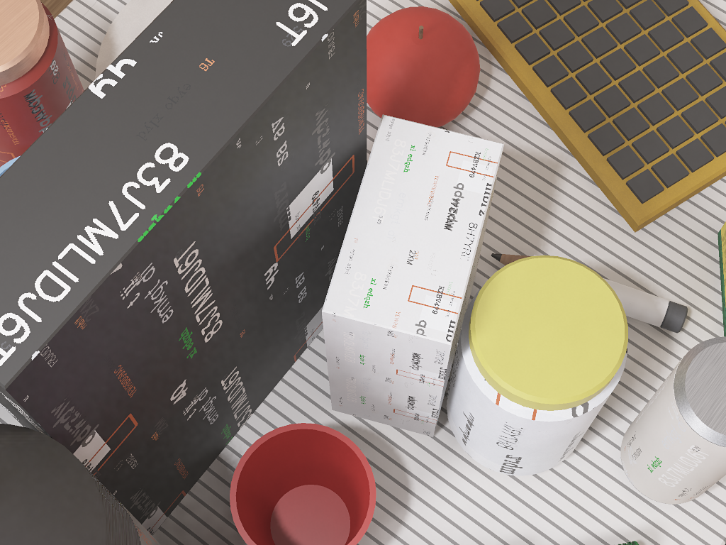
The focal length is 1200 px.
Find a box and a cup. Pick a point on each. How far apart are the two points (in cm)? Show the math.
Box: pixel (407, 272), depth ≈ 53.6 cm
Cup: pixel (303, 489), depth ≈ 65.8 cm
Difference in the image plane ≈ 13.0 cm
Depth difference = 65.8 - 53.6 = 12.2 cm
Total distance = √(difference in the image plane² + depth difference²) = √(13.0² + 12.2²) = 17.8 cm
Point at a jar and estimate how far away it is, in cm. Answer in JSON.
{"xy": [535, 363], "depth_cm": 54.3}
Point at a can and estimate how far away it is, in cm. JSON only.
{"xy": [681, 430], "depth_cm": 55.3}
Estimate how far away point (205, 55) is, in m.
0.438
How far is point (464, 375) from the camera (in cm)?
57.6
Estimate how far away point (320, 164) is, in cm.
52.1
